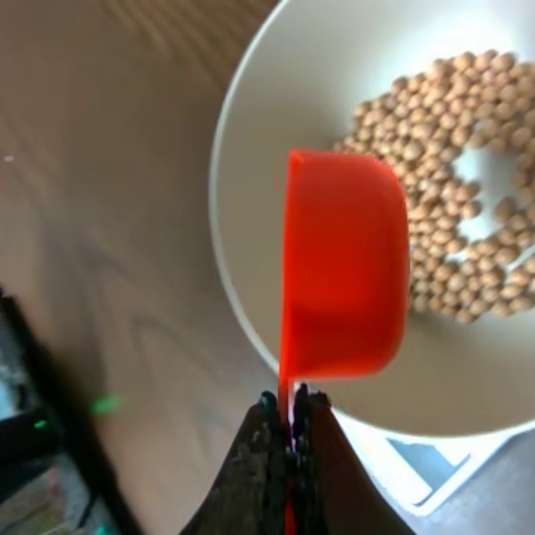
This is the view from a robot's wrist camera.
Between the scoop @ x=347, y=216 and the bowl, the object deeper in the scene is the bowl.
The estimate for the length of the scoop @ x=347, y=216 is 0.047 m.
